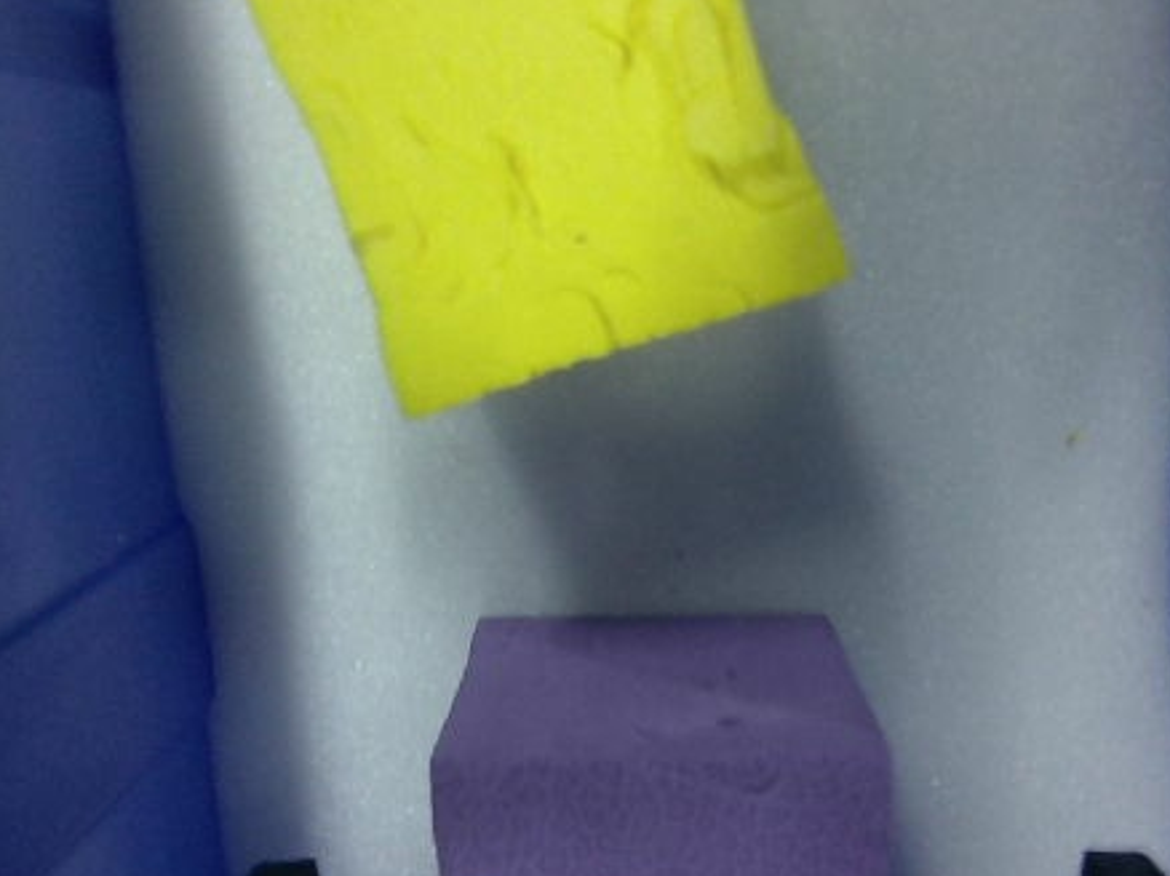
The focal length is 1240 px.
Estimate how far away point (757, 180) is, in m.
0.140
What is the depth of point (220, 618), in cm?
21.4
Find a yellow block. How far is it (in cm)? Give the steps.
Pixel: (538, 121)
Endpoints: (322, 153), (745, 20)
Span in pixels = √((745 - 322)² + (153 - 20)²) = 443 px
True span ≈ 5.0 cm
Depth = focal length · true span / span in pixels = 1240 · 5.0 / 443 = 14.0 cm
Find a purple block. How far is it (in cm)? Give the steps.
Pixel: (653, 831)
Endpoints: (439, 849), (893, 849)
Span in pixels = 893 - 439 = 454 px
True span ≈ 5.8 cm
Depth = focal length · true span / span in pixels = 1240 · 5.8 / 454 = 15.8 cm
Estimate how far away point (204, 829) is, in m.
0.214
